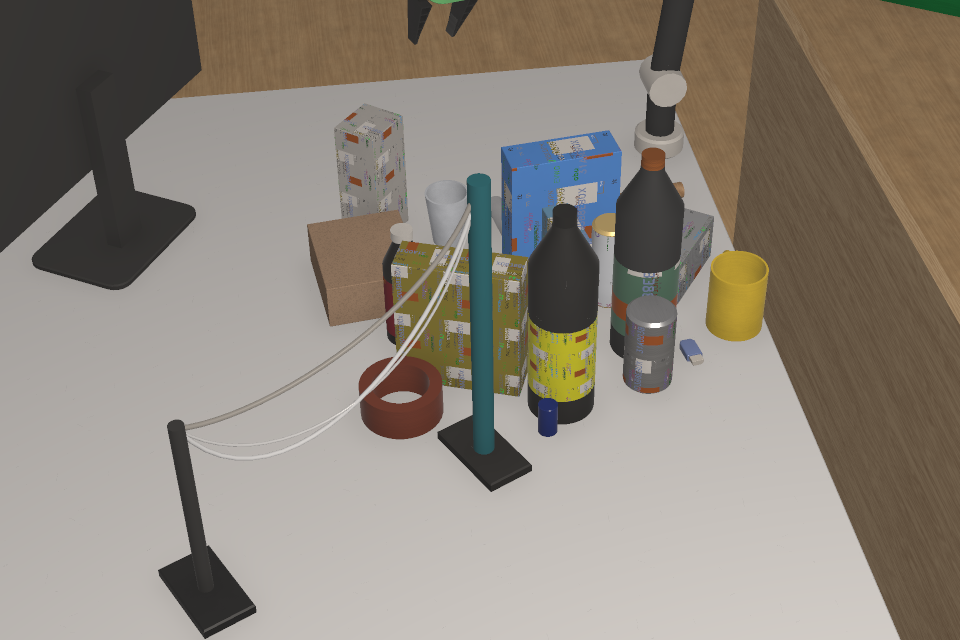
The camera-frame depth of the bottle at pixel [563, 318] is 1.97 meters.
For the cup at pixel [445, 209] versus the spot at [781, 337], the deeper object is the spot at [781, 337].
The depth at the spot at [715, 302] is 2.18 meters.
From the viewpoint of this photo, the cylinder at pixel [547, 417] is 2.04 meters away.
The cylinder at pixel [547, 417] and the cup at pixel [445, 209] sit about 0.42 meters from each other.
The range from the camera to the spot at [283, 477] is 2.02 meters.
